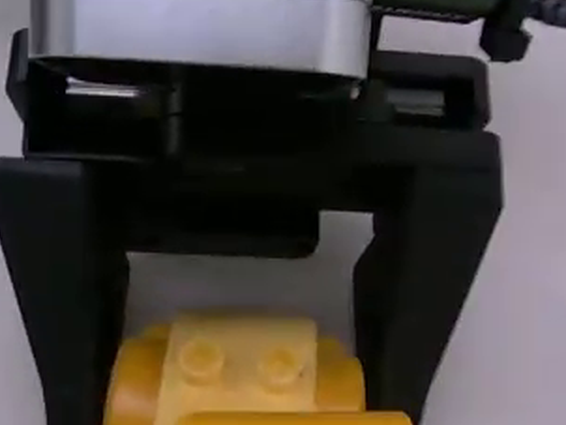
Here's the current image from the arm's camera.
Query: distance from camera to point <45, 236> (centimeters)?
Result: 14.2
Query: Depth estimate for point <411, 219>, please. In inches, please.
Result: 5.8
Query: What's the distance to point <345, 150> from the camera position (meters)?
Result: 0.145
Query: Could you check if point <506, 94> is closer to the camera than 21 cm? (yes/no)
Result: no
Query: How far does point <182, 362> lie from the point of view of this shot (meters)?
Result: 0.146
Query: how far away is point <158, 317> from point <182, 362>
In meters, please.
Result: 0.060
